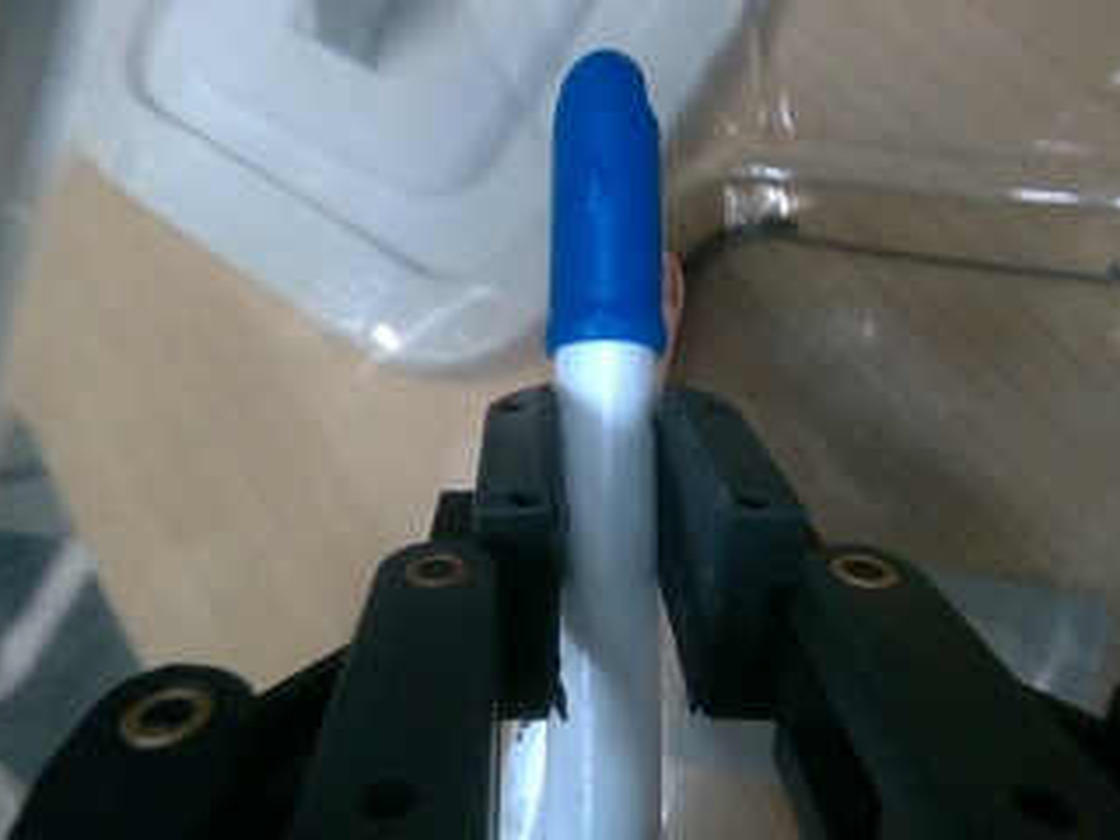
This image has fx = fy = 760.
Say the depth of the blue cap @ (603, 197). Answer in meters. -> 0.111 meters.
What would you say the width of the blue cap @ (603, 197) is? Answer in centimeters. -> About 1.6 centimeters across.
